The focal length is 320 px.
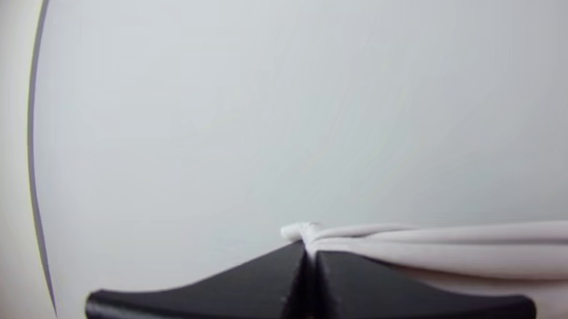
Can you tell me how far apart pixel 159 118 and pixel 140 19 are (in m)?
0.145

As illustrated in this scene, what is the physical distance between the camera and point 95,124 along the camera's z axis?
0.412 metres

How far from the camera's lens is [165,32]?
1.232ft

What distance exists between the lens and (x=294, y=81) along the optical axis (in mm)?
351

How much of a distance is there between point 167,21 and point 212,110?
5.45 inches

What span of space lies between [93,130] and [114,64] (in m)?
0.099

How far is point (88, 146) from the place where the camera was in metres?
0.420

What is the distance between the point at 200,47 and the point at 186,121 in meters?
0.093

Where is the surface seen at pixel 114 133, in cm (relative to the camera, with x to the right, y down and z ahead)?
(-23.8, -3.6, 40.7)

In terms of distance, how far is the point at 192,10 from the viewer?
0.365 m

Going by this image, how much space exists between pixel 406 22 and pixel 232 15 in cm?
20.2

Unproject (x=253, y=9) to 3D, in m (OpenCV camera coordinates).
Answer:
(-0.039, -0.176, 0.351)

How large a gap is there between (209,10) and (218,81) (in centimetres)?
9.3

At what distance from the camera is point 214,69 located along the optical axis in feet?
1.208

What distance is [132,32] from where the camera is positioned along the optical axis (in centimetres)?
38.5

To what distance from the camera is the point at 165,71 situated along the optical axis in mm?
381

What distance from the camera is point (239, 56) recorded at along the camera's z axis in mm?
361

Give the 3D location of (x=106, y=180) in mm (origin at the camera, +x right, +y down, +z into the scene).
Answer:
(-259, 30, 419)
